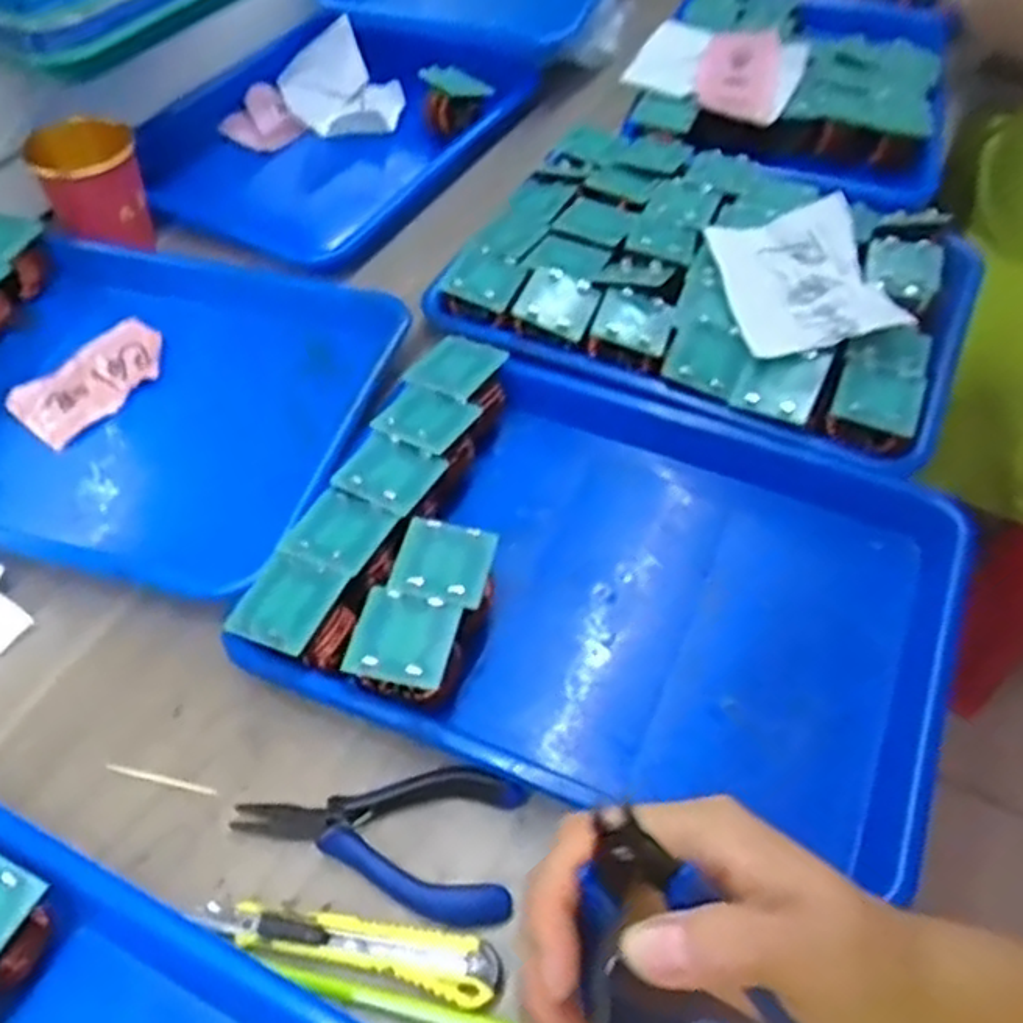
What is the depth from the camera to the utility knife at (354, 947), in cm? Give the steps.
Edges: (208, 902), (503, 984)
Physical size across the line of sight ≈ 12.4 cm
Size in the image = √((503 - 208)² + (984 - 902)²) = 306 px
Focal length ≈ 900 px
Depth = focal length · physical size / size in the image = 900 · 12.4 / 306 = 36.5 cm
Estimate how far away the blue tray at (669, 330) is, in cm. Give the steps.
Edges: (456, 252), (948, 394)
Physical size across the line of sight ≈ 34.4 cm
Size in the image = √((948 - 456)² + (394 - 252)²) = 512 px
Depth = focal length · physical size / size in the image = 900 · 34.4 / 512 = 60.5 cm
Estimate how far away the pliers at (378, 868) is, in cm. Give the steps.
Edges: (236, 804), (513, 913)
Physical size across the line of sight ≈ 13.0 cm
Size in the image = √((513 - 236)² + (913 - 804)²) = 298 px
Depth = focal length · physical size / size in the image = 900 · 13.0 / 298 = 39.3 cm
